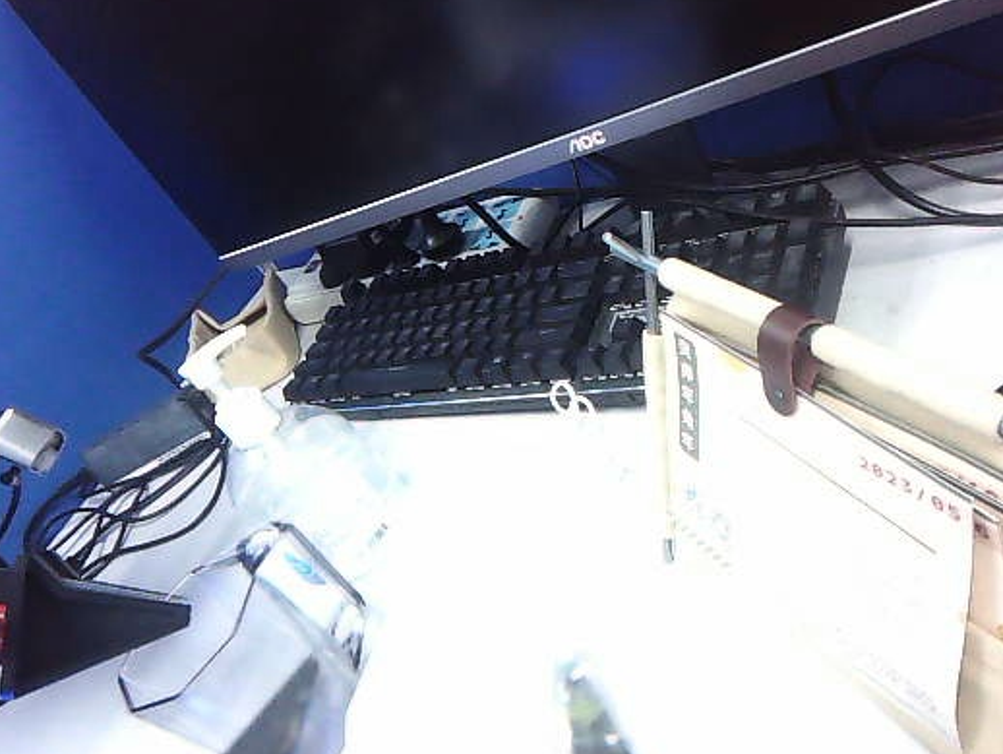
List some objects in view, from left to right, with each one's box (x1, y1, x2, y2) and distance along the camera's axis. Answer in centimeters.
black keyboard: [285, 184, 846, 419], 60.5 cm
white paper sheet: [662, 318, 972, 744], 30.1 cm
black cable: [823, 72, 957, 215], 57.9 cm

